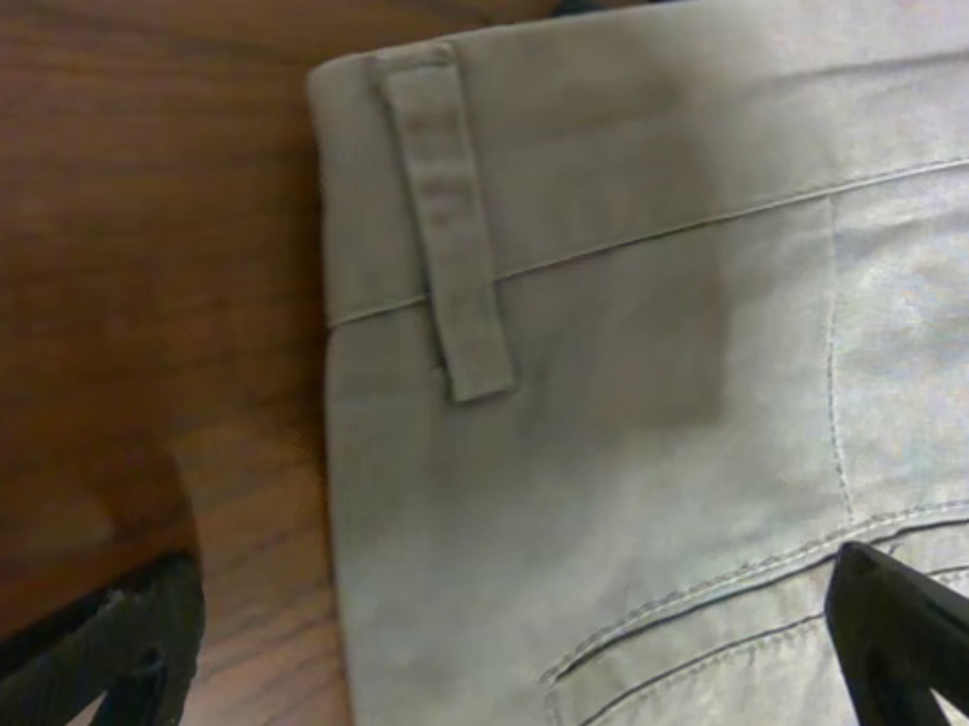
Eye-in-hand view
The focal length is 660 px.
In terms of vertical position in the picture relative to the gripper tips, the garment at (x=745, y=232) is further up.
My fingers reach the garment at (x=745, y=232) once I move 4.9 cm to the right, 3.9 cm up and 6.4 cm forward.
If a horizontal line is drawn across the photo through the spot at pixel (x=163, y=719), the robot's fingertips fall above it.
